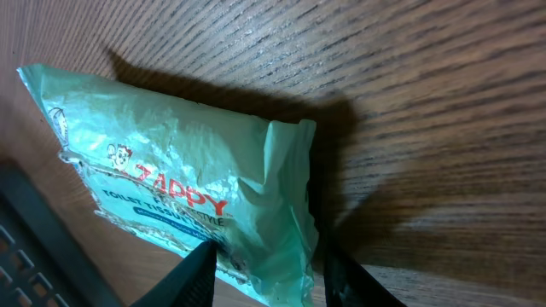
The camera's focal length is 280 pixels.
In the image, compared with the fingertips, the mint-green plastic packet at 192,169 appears higher.
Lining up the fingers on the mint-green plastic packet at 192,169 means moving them 2.0 cm left and 3.7 cm up.
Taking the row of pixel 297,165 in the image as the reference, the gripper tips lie below it.
